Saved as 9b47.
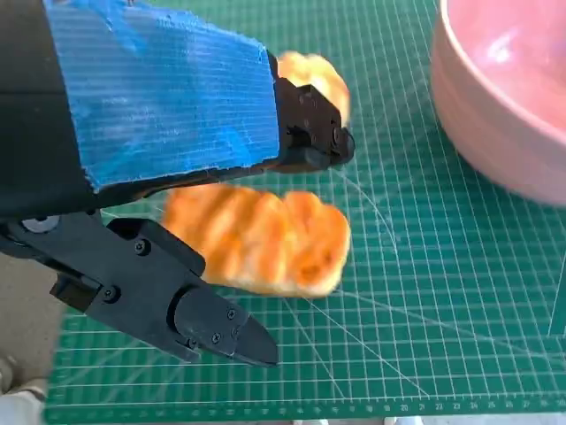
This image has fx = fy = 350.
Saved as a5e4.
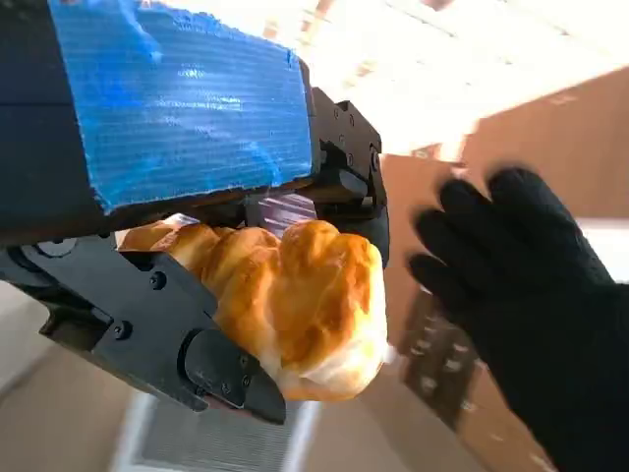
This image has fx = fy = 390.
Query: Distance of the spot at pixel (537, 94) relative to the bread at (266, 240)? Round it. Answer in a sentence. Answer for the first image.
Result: The real-world distance between the bread at (266, 240) and the spot at pixel (537, 94) is approximately 24 cm.
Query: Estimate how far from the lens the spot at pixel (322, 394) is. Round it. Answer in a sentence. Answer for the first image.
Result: The spot at pixel (322, 394) lies at roughly 19 cm from the camera.
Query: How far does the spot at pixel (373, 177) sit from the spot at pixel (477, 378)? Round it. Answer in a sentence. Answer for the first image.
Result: distance from the spot at pixel (477, 378) to the spot at pixel (373, 177) is roughly 14 cm
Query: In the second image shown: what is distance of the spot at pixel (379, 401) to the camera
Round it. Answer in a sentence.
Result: Relative to the camera, the spot at pixel (379, 401) sits at a depth of 261 cm.
